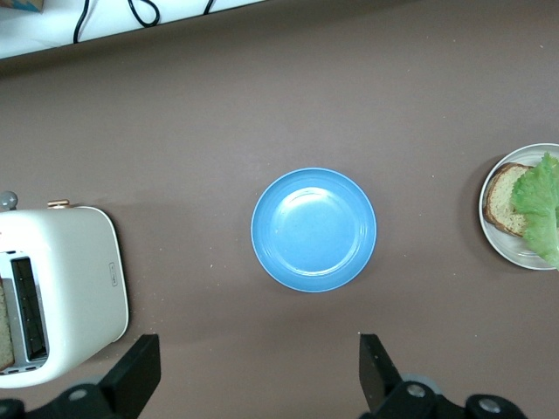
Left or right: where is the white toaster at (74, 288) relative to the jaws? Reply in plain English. The side of the gripper that the white toaster at (74, 288) is on is the left.
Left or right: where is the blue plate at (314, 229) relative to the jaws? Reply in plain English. The side of the gripper that the blue plate at (314, 229) is on is the right.
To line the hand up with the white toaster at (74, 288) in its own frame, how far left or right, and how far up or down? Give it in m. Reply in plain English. To line the gripper up with the white toaster at (74, 288) in its own frame, it should move 0.261 meters to the left and 0.060 meters down.
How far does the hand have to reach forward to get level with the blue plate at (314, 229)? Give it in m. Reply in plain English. In the pointing direction, the distance still to close between the jaws and the blue plate at (314, 229) is 0.391 meters.
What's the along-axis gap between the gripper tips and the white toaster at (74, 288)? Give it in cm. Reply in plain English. The approach depth from the fingertips to the white toaster at (74, 288) is about 26.9 centimeters.
